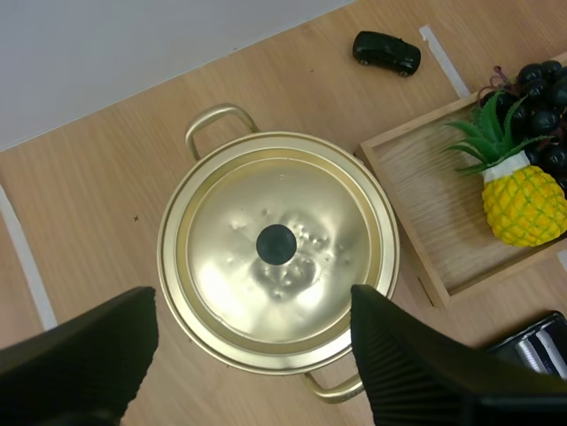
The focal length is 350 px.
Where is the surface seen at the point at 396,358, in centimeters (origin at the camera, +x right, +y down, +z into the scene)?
(2.4, 3.3, 7.6)

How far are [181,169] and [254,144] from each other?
0.107 meters

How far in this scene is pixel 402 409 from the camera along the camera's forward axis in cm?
7.4

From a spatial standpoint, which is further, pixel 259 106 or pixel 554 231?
pixel 259 106

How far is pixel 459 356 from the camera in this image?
65mm

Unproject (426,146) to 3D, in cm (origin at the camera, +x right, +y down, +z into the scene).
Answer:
(13.3, -5.9, 33.1)

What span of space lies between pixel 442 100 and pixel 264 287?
0.261 meters

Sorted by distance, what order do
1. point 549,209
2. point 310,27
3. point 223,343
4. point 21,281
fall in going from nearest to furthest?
1. point 223,343
2. point 549,209
3. point 21,281
4. point 310,27

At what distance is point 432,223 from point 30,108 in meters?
0.376

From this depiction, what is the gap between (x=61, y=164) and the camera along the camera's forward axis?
333mm

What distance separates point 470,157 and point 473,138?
5.8cm

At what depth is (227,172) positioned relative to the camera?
261 mm

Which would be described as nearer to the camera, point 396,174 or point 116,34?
point 116,34

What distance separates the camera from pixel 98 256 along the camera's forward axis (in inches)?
12.55

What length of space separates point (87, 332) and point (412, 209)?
11.54 inches

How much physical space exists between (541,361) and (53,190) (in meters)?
0.469

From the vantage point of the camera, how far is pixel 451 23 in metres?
0.363

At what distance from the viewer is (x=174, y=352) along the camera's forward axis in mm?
305

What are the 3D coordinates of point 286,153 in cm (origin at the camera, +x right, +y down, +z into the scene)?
(-0.1, -4.2, 26.4)

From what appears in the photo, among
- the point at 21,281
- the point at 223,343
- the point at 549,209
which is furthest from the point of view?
the point at 21,281

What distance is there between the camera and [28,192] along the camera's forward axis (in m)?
0.328

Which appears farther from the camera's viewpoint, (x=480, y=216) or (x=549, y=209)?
(x=480, y=216)

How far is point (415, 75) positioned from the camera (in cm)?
35.3
